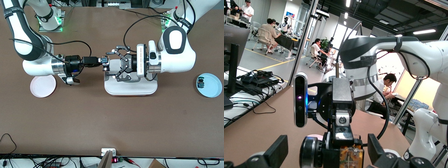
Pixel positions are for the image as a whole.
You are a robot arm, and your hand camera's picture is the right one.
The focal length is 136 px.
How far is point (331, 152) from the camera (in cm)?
17.1
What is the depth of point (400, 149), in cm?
104.5
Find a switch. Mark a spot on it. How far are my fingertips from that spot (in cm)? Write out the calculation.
Where the fingertips would meet: at (328, 136), depth ≈ 16.4 cm
Switch: at (350, 156), depth ≈ 17.0 cm
Forward = object depth - fingertip depth = 17.0 - 16.4 = 0.6 cm
Right of the fingertips ≈ 2.8 cm
Down from the fingertips ≈ 2.7 cm
Total distance = sqrt(forward^2 + right^2 + down^2) = sqrt(0.6^2 + 2.8^2 + 2.7^2) = 3.9 cm
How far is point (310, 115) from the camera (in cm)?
32.3
